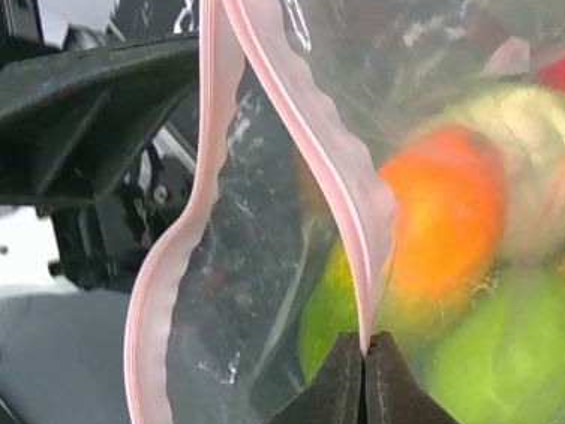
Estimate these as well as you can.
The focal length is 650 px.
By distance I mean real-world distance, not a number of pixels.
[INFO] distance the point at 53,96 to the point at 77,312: 0.640 m
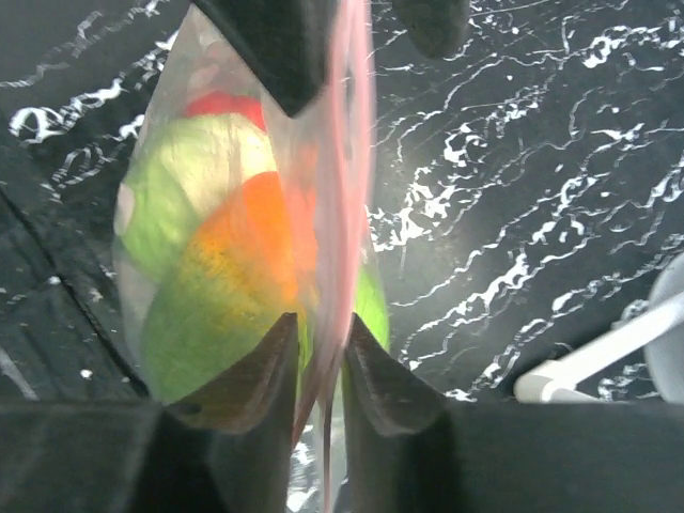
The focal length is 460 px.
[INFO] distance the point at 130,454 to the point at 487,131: 0.470 m
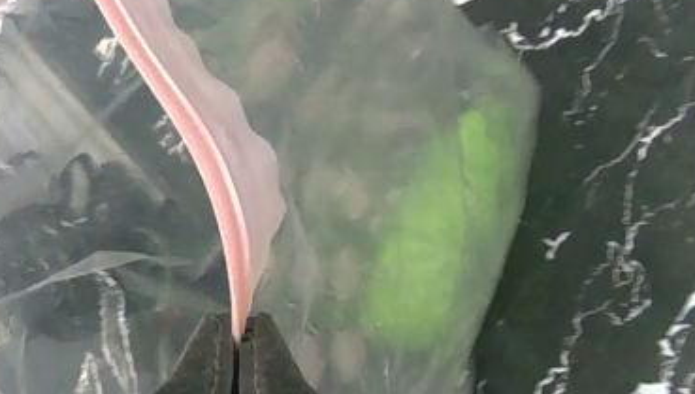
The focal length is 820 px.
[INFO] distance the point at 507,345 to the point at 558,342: 0.027 m
